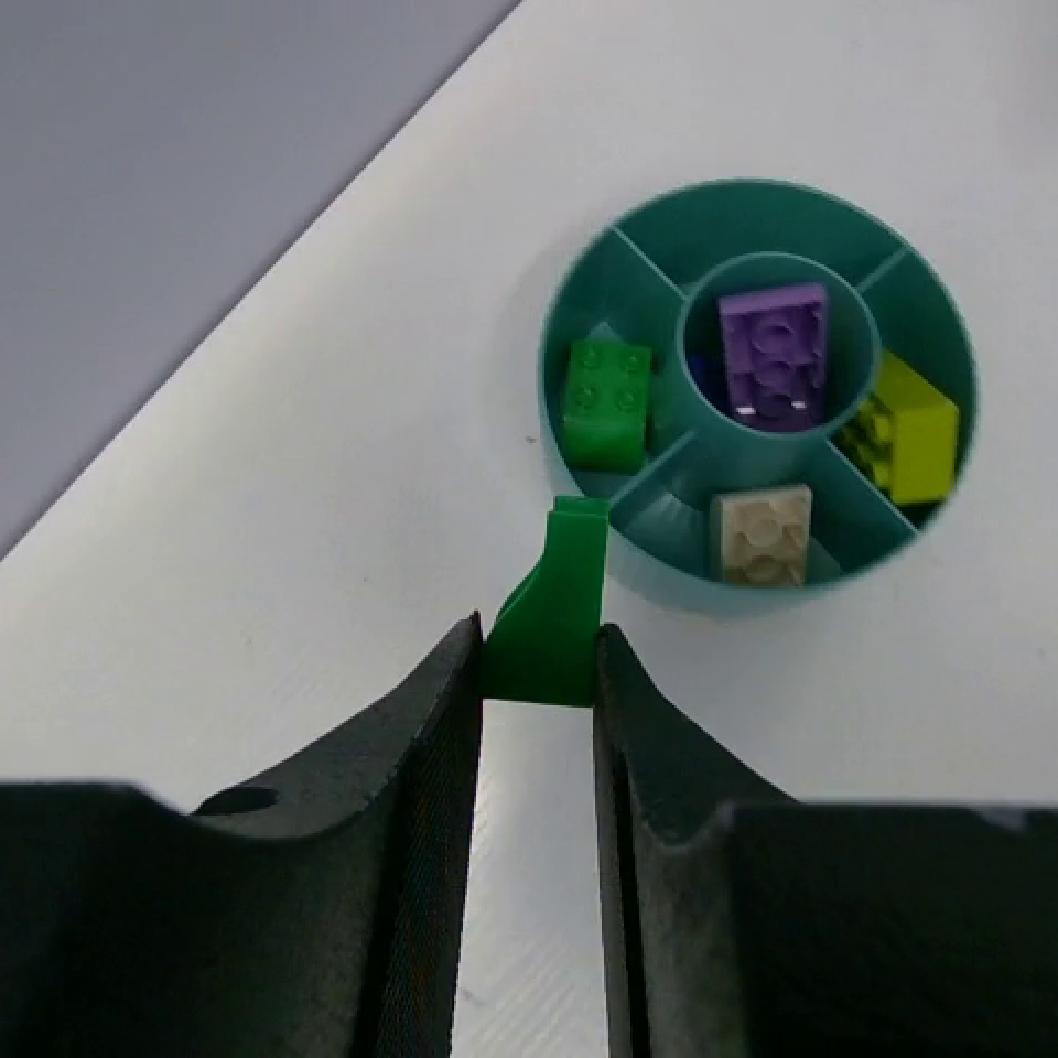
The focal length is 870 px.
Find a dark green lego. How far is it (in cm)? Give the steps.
Pixel: (607, 380)
Opposite edges: (600, 470), (610, 343)
Span in pixels = √((610 - 600)² + (470 - 343)²) = 127 px
Actual span ≈ 5.0 cm
Depth = focal length · actual span / span in pixels = 870 · 5.0 / 127 = 34.3 cm
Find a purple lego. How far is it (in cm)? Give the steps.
Pixel: (774, 329)
Opposite edges: (726, 358), (825, 358)
Span in pixels = 825 - 726 = 99 px
Actual span ≈ 3.2 cm
Depth = focal length · actual span / span in pixels = 870 · 3.2 / 99 = 28.1 cm
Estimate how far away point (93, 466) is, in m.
0.370
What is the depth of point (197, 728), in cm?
34.8
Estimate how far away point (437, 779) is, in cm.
8.2
